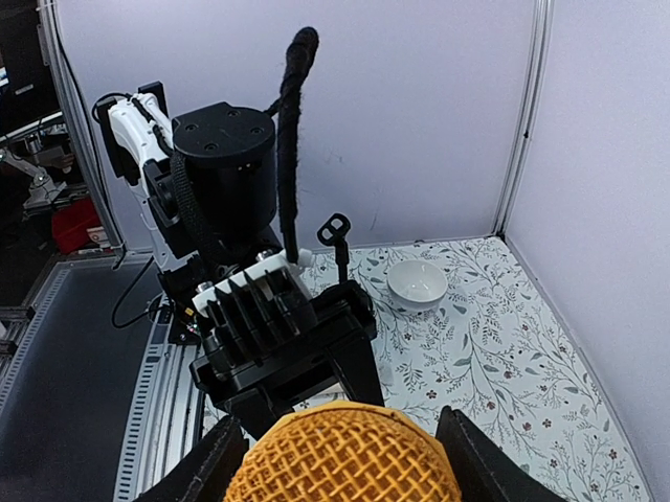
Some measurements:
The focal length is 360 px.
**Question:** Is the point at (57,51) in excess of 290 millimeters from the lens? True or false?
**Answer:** true

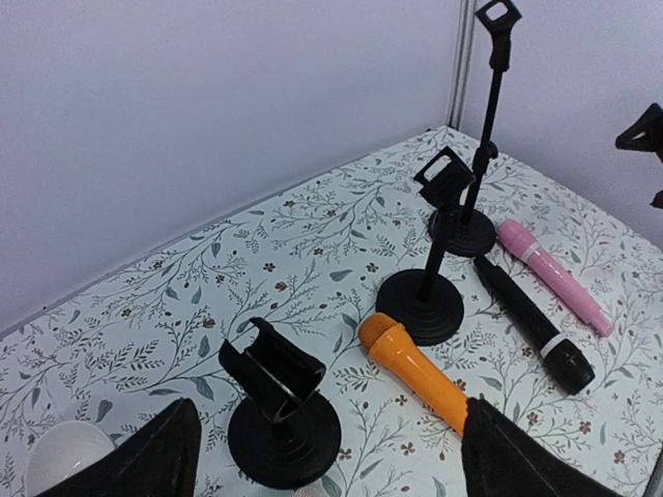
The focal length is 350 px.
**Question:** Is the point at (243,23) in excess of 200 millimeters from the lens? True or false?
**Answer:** true

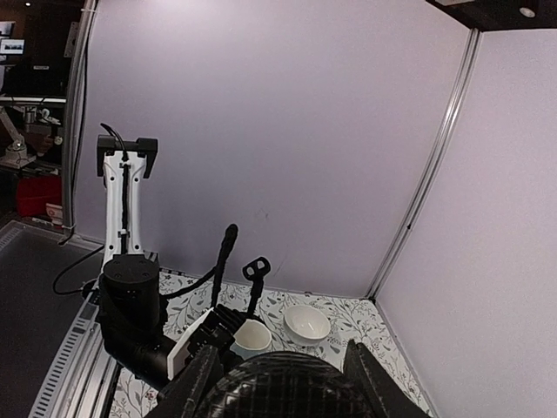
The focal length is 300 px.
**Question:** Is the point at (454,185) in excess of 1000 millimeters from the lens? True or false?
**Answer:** false

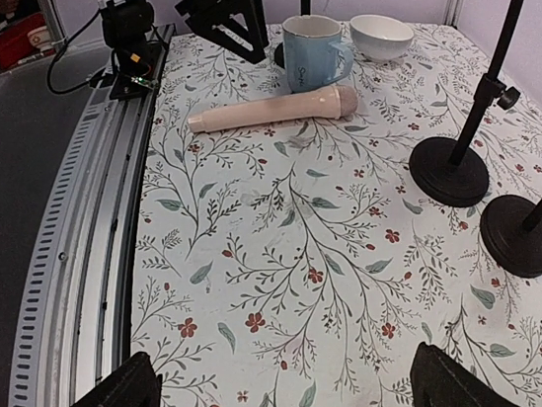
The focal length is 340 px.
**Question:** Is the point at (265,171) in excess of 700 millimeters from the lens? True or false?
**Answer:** false

